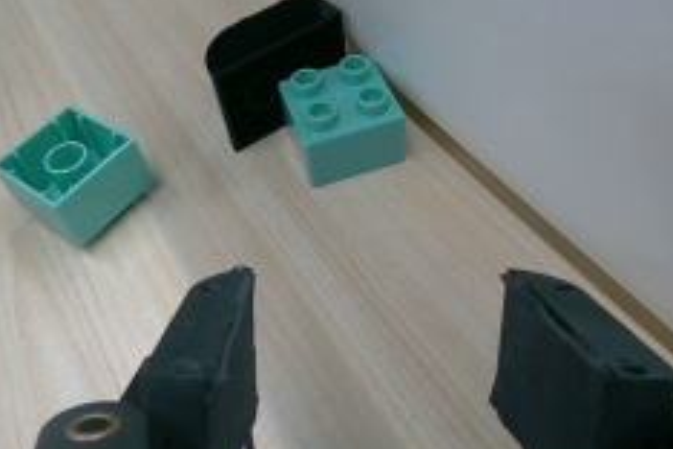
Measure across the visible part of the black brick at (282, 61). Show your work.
True size ≈ 4.5 cm
Edges: (220, 97), (343, 27)
Size in the image = √((343 − 220)² + (97 − 27)²) = 142 px
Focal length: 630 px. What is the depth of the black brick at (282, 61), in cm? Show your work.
Distance from the camera = focal length × true size ÷ size in the image = 630 × 4.5 ÷ 142 = 20.0 cm
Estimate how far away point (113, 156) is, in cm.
18.1
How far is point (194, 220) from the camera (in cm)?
19.5
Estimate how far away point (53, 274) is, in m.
0.188
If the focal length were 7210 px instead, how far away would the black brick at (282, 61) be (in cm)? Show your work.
Distance from the camera = focal length × true size ÷ size in the image = 7210 × 4.5 ÷ 142 = 228.5 cm
